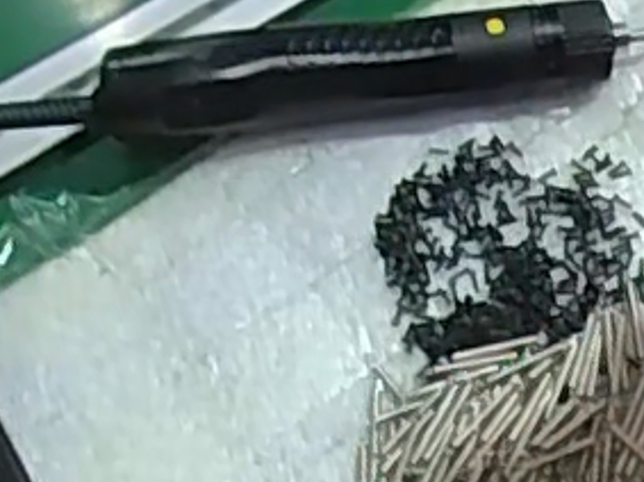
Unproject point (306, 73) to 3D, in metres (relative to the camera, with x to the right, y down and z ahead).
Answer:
(-0.006, -0.064, 0.491)

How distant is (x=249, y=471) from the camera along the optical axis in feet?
1.469

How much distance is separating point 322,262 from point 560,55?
12.1 centimetres

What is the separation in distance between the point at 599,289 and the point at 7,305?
220mm

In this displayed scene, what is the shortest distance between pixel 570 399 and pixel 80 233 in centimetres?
20.0

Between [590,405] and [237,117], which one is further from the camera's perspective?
[237,117]

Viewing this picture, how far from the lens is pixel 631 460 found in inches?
16.80

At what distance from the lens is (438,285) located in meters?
0.468

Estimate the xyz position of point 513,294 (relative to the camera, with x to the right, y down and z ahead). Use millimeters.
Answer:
(70, 20, 464)

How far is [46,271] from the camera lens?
49.1 centimetres

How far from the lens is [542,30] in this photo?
1.573 feet

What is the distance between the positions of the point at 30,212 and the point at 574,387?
0.732 feet

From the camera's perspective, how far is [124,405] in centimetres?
46.5

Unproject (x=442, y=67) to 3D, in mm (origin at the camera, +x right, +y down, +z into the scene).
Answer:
(46, -67, 486)

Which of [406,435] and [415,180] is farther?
[415,180]

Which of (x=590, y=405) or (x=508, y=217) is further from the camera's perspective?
(x=508, y=217)

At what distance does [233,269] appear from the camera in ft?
1.576

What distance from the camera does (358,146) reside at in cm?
50.1

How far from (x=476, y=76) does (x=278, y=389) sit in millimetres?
142

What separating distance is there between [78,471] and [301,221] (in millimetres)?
120

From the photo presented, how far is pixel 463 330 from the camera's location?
1.494 feet
